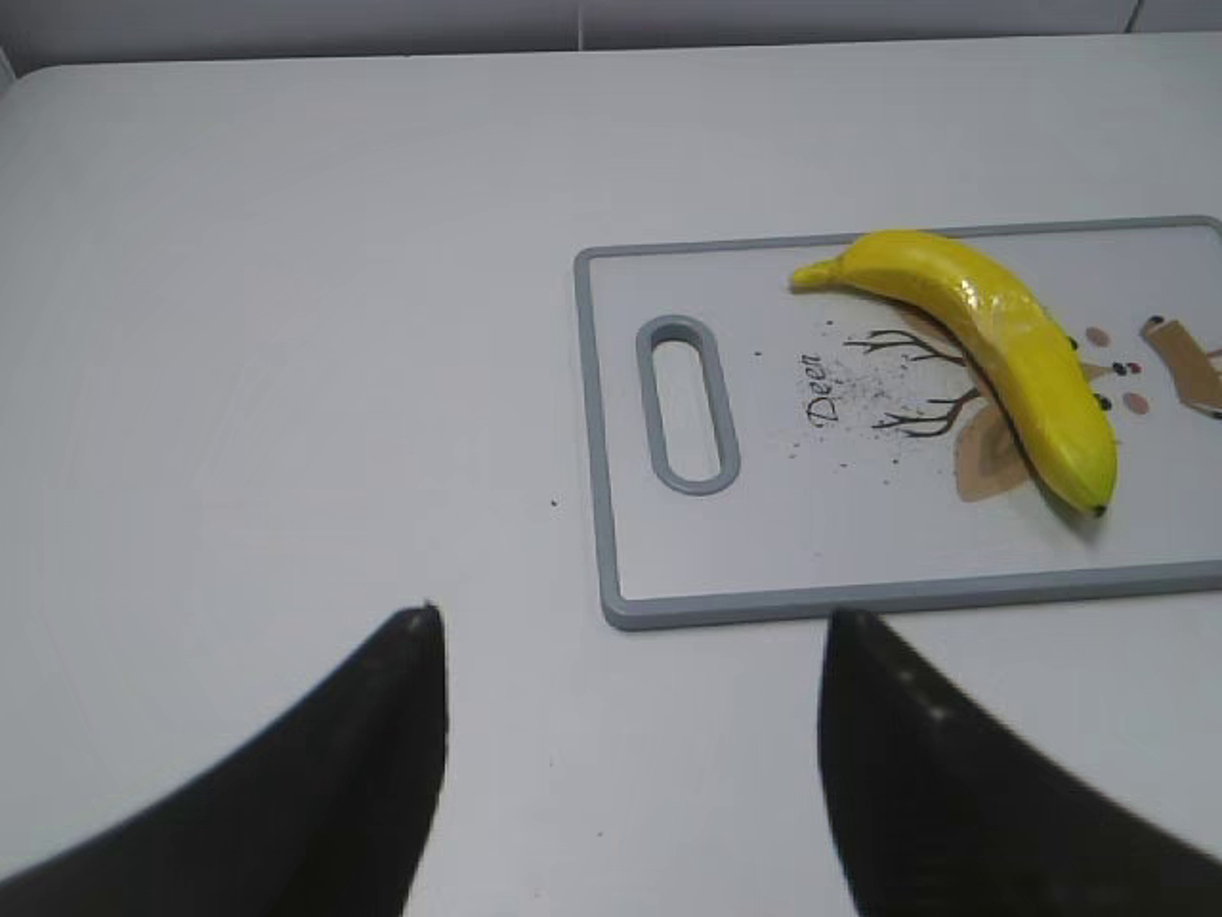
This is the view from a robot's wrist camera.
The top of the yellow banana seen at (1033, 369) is 4 cm above the work surface.
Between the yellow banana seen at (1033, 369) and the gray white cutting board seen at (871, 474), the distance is 8 cm.
